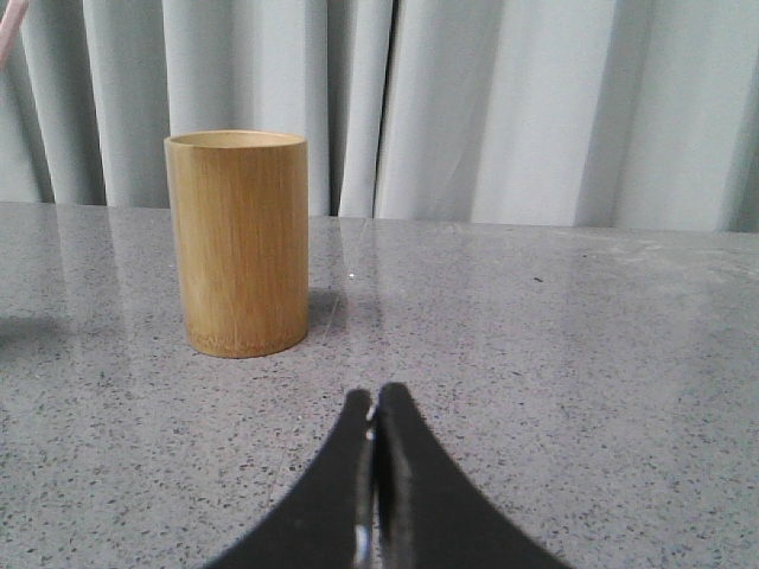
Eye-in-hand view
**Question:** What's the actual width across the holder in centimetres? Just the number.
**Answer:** 7.9

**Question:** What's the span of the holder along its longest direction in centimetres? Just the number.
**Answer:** 14.9

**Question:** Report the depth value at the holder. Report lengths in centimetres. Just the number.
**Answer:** 33.4

